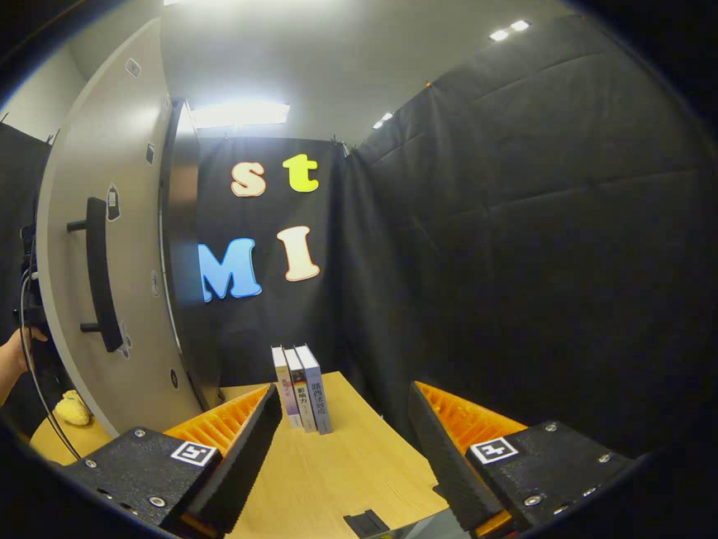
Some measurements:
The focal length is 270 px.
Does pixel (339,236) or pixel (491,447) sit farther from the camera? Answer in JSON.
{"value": "pixel (339,236)"}
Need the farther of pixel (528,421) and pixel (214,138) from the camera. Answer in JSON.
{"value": "pixel (214,138)"}
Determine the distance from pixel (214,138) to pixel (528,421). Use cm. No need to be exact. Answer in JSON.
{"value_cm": 184}
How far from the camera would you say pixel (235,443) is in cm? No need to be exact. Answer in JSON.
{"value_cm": 7}
